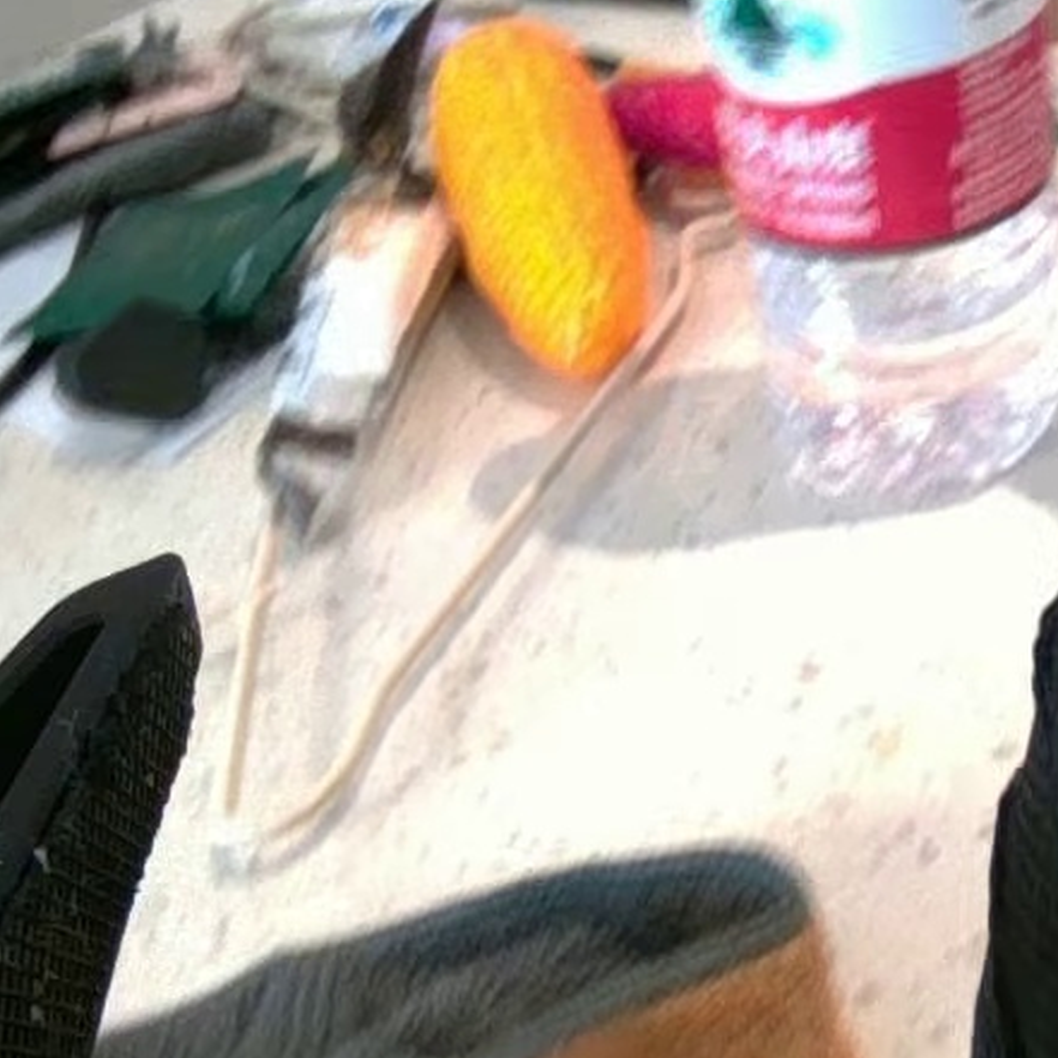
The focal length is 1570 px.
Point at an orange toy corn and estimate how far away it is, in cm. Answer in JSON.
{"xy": [536, 176], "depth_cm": 39.3}
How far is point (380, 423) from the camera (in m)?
0.40
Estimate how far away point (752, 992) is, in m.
0.21
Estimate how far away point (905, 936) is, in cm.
25.2
